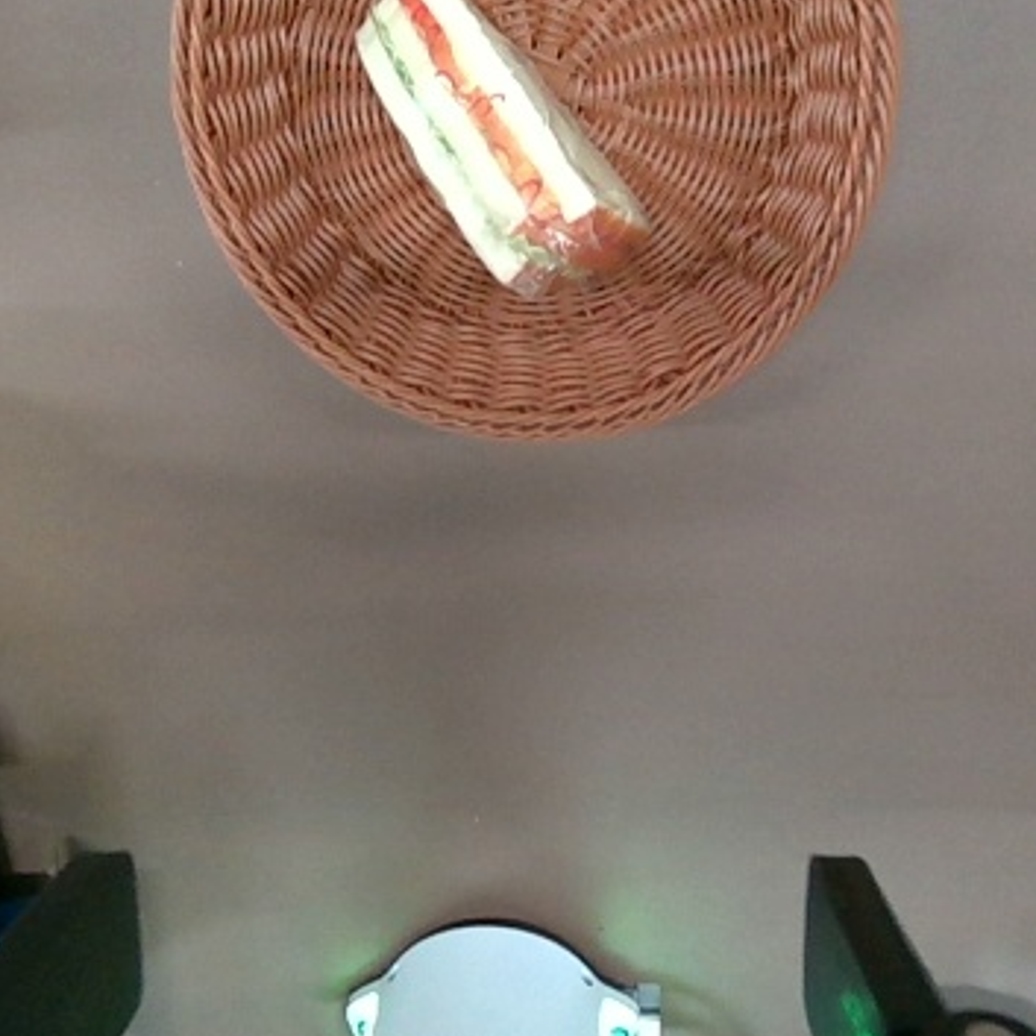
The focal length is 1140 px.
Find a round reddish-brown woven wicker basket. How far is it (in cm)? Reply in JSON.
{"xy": [779, 230], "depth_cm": 49.9}
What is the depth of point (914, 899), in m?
0.70
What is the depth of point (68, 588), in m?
0.63
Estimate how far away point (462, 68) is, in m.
0.43
